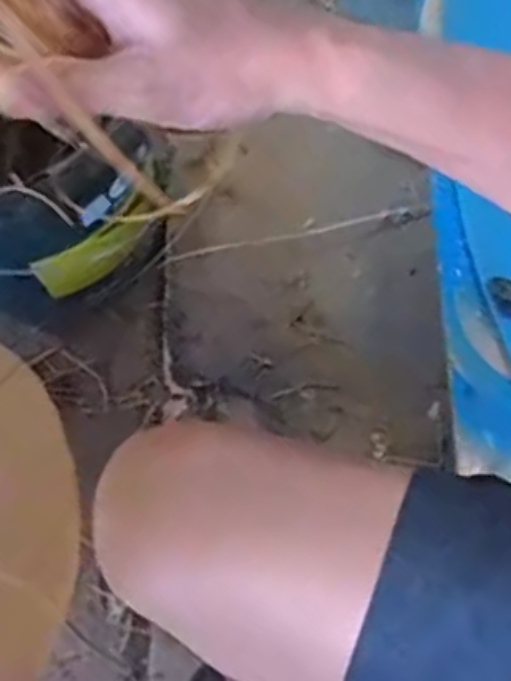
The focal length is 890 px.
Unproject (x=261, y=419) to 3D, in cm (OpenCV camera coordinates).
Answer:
(0.8, 8.1, 93.4)

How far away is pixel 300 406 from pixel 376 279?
6.47 inches

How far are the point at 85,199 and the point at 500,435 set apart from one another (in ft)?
1.36

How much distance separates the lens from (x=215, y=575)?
428mm

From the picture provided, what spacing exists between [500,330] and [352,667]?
0.39 meters

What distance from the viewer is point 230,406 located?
0.93 m

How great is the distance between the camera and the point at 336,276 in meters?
0.96

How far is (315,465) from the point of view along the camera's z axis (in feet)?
1.44

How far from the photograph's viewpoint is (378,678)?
1.426 ft

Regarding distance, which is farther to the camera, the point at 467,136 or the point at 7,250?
the point at 7,250

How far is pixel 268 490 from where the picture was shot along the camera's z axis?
1.417ft

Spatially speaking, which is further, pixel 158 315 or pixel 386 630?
pixel 158 315

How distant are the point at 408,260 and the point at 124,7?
65.6 centimetres

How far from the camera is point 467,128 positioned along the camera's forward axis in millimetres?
363

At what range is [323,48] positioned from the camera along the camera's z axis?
35.7 centimetres

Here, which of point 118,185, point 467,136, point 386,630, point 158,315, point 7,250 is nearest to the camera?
point 467,136

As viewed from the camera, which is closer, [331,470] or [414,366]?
[331,470]

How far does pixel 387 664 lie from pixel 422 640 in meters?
0.02

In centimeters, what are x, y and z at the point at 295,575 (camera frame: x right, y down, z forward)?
(1.9, 11.0, 42.6)

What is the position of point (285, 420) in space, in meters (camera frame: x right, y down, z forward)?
(0.033, 0.083, 0.934)

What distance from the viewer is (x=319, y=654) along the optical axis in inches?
17.18

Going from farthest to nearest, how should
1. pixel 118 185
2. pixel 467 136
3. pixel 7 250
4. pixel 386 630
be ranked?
pixel 7 250, pixel 118 185, pixel 386 630, pixel 467 136

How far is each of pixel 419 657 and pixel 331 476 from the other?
93 millimetres
